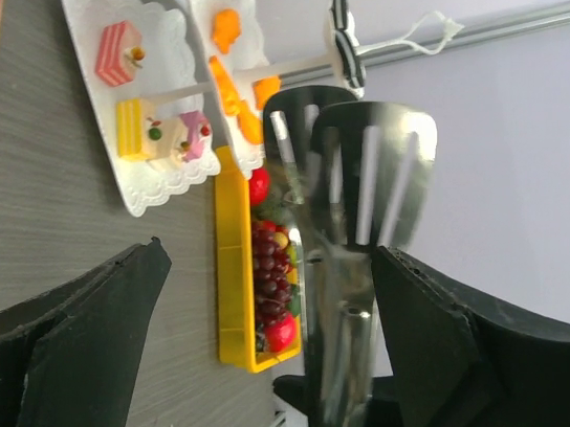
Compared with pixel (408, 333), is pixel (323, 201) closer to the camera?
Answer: nope
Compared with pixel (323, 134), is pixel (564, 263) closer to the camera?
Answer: nope
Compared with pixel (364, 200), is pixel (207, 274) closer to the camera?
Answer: nope
